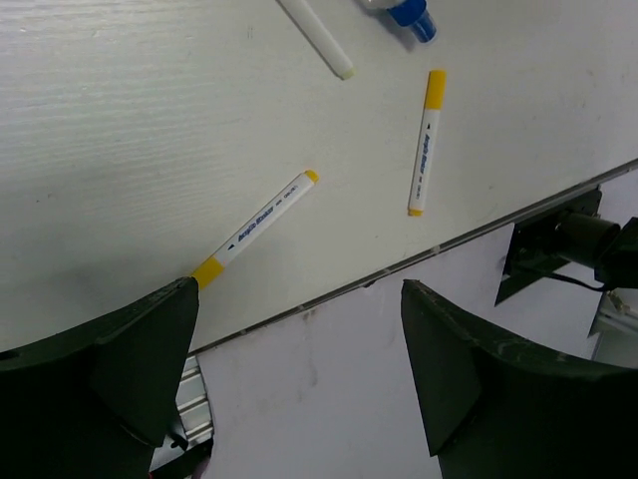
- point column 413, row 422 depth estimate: 20 in
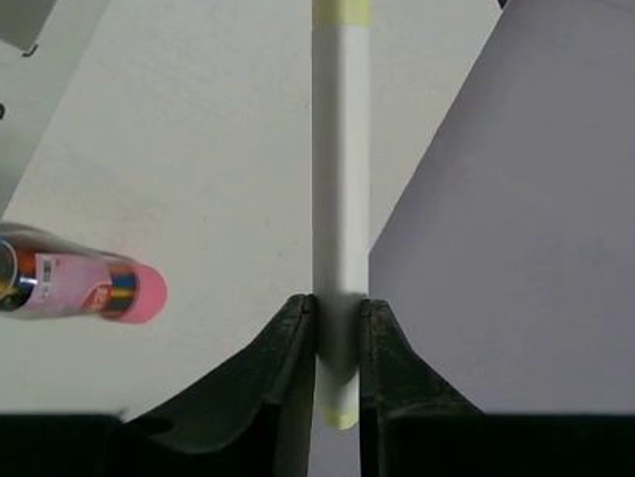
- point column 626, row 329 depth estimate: 27 in
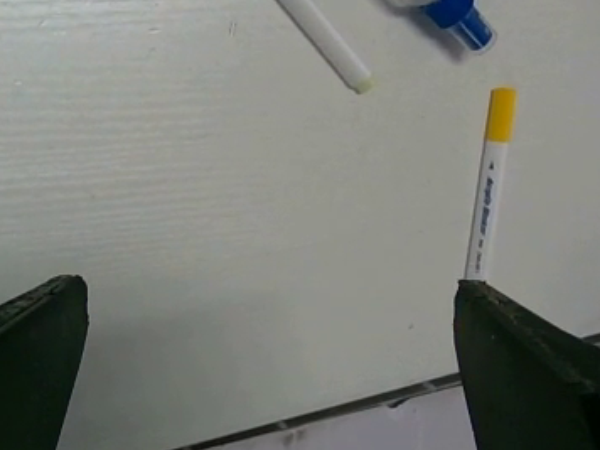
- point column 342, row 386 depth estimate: 14 in
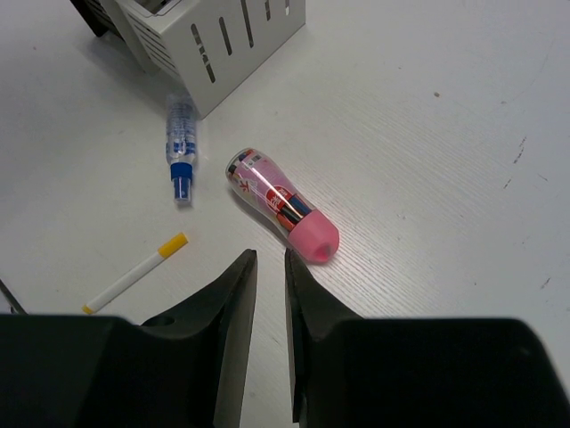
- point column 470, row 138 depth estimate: 15 in
